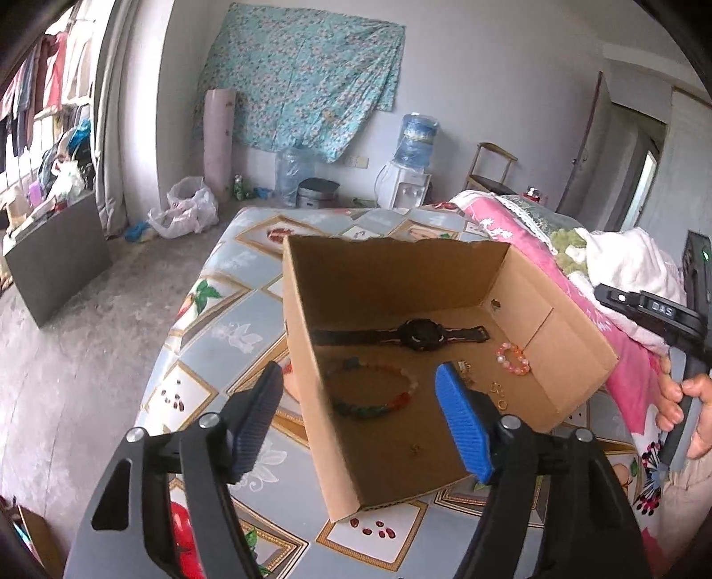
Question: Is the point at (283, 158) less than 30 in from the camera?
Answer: Nope.

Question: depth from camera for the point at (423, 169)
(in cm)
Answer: 162.5 cm or so.

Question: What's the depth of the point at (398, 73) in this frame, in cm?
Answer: 132.9 cm from the camera.

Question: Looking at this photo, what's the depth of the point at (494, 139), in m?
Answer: 1.653 m.

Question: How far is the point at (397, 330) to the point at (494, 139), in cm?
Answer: Straight line: 211.2 cm.

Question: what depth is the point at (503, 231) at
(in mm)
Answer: Its depth is about 610 mm.

